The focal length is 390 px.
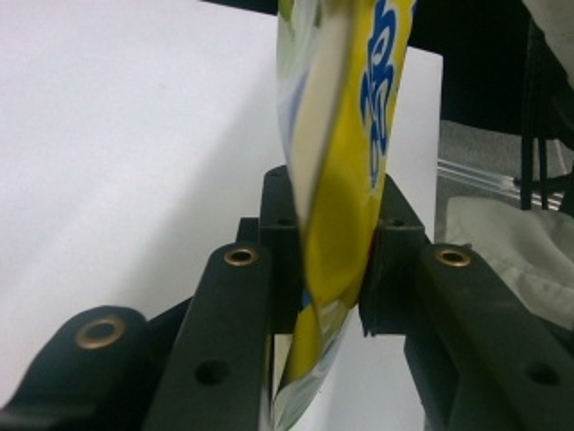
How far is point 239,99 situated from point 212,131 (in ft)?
0.173

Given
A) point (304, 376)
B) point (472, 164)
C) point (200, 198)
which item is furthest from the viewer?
point (472, 164)

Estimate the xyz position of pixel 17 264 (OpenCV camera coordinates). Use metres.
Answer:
(-0.157, 0.029, 0.229)

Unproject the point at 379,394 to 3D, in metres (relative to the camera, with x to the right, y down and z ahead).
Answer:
(0.048, 0.092, 0.199)

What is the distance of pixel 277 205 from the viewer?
94 millimetres

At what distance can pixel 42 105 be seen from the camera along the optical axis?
326 mm

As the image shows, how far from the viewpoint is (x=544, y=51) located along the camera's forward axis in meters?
0.355

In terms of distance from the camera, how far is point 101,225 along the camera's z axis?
25.3 centimetres

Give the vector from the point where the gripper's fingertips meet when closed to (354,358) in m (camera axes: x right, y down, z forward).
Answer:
(0.029, 0.082, 0.103)

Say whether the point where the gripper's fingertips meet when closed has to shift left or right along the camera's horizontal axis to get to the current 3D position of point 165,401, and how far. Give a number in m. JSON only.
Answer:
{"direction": "left", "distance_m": 0.023}

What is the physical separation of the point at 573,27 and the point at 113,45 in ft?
1.357

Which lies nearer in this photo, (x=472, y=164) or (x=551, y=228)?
(x=551, y=228)

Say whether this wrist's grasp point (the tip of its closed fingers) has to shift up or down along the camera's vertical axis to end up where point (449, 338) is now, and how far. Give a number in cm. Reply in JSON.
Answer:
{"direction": "down", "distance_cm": 2.5}

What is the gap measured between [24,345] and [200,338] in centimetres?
19.2

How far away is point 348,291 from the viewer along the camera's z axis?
0.283ft

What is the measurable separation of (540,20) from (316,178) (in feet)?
1.133

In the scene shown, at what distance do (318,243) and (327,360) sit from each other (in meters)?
0.036

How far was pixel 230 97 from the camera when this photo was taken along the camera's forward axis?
35.9cm

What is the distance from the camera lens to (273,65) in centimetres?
40.6

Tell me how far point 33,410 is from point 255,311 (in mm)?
31

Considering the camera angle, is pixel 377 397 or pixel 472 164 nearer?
pixel 377 397

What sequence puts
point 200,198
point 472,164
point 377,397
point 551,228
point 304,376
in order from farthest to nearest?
point 472,164 > point 551,228 > point 200,198 > point 377,397 > point 304,376

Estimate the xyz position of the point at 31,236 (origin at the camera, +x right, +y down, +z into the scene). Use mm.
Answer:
(-157, 13, 243)

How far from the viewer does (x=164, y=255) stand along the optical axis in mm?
243

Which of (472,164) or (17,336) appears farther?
(472,164)

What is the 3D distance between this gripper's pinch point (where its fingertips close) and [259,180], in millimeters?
188

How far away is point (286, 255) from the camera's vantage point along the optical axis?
8.5 cm
